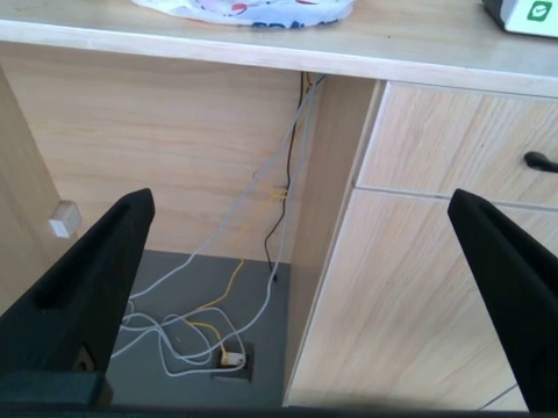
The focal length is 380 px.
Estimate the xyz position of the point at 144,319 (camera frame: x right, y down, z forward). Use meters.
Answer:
(-0.412, 0.343, 1.186)

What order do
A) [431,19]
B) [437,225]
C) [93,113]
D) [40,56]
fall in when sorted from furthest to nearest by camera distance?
[93,113] > [40,56] > [437,225] > [431,19]

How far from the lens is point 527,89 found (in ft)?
1.14

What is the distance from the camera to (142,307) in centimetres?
121.3

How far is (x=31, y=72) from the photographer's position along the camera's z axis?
93.4cm

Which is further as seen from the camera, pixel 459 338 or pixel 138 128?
pixel 138 128

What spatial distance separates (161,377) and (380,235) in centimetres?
87.7

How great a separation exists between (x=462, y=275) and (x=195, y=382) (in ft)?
2.74

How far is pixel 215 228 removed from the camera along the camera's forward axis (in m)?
1.27

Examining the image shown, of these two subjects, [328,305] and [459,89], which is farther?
[328,305]

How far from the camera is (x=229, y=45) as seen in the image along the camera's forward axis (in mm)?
338

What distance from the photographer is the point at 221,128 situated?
1.00 m

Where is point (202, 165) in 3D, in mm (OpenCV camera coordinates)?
(-212, -120, 1088)

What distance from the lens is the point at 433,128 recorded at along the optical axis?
38.2cm

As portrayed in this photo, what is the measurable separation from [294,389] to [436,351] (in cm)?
35.0

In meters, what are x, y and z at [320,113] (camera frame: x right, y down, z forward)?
(0.087, -0.201, 0.823)

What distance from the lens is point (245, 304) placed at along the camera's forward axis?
4.039ft

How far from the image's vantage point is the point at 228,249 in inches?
52.51

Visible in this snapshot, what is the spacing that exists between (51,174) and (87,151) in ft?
0.57

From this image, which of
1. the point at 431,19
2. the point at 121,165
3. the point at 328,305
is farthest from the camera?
the point at 121,165

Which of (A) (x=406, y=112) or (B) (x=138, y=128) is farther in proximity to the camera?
(B) (x=138, y=128)

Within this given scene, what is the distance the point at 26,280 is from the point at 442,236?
3.653ft

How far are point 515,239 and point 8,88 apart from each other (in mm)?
1164
